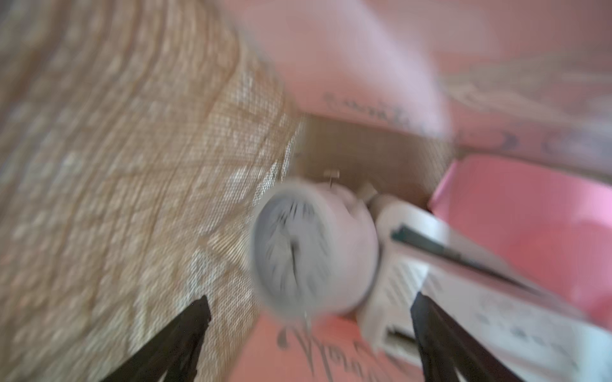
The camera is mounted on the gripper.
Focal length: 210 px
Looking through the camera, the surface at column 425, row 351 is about 8 cm away.
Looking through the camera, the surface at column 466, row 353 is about 6 cm away.
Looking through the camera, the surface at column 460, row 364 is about 7 cm away.
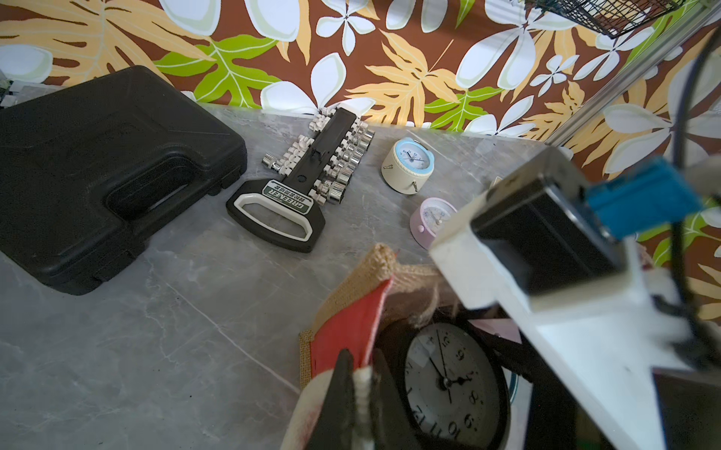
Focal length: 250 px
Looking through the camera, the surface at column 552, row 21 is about 48 cm away.
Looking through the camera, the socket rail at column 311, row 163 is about 41 cm away.
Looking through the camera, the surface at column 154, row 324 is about 26 cm away.
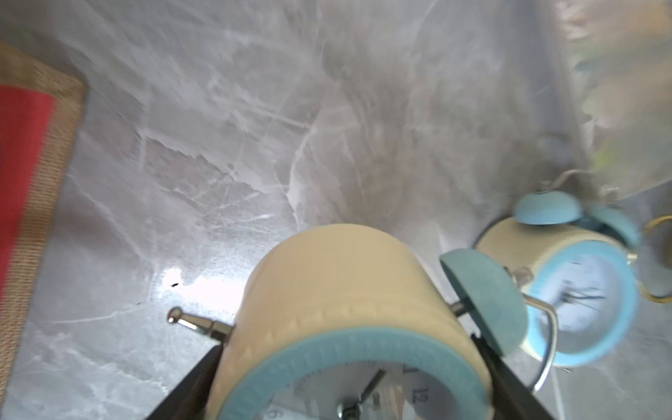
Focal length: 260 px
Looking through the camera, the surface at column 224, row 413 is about 6 cm away.
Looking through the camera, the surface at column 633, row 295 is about 16 cm away.
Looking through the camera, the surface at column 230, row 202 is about 18 cm away.
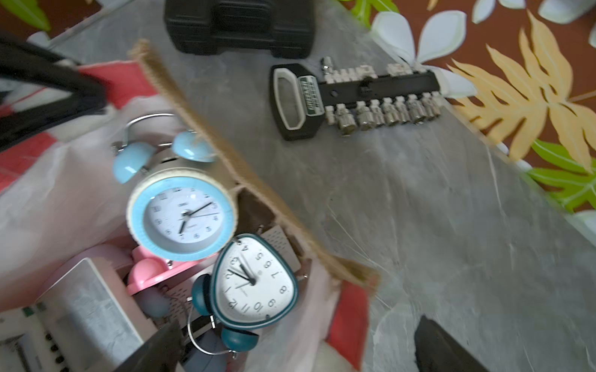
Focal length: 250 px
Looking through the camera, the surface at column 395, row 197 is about 42 cm away.
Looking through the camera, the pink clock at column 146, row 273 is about 23 cm away.
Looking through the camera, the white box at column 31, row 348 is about 19 cm away.
